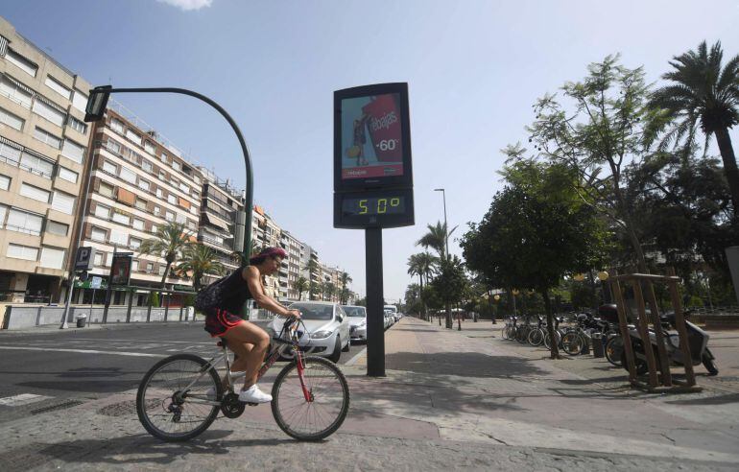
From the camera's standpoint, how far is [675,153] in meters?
22.7

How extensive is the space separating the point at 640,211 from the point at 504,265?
24.1 meters

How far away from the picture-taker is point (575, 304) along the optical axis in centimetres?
4578

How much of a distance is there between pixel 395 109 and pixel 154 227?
4661 centimetres

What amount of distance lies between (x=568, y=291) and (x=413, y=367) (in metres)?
44.3

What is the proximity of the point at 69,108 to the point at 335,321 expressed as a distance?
38699mm

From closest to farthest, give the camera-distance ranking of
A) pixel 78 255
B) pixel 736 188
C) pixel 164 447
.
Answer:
pixel 164 447
pixel 736 188
pixel 78 255

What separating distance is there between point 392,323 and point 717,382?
28615 mm

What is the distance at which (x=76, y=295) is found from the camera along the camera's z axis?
36.4 metres

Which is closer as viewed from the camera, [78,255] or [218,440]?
[218,440]

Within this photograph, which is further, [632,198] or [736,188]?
[632,198]

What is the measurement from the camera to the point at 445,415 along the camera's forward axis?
425 centimetres

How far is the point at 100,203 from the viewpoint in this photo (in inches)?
1470

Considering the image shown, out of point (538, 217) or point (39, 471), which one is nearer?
point (39, 471)

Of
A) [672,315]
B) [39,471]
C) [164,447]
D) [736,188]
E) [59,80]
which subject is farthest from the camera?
[59,80]

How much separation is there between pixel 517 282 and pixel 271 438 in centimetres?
943

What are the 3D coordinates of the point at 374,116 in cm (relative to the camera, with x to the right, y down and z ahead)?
(11, -245, 767)

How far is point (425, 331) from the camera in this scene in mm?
24672

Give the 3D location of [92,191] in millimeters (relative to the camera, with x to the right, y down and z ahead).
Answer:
(-27012, -4354, 36500)

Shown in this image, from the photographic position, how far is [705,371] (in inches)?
299

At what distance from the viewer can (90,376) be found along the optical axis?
21.2 feet

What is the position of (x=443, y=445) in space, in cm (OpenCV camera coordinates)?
(64, 180, 321)

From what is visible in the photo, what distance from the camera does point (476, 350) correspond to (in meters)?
12.8
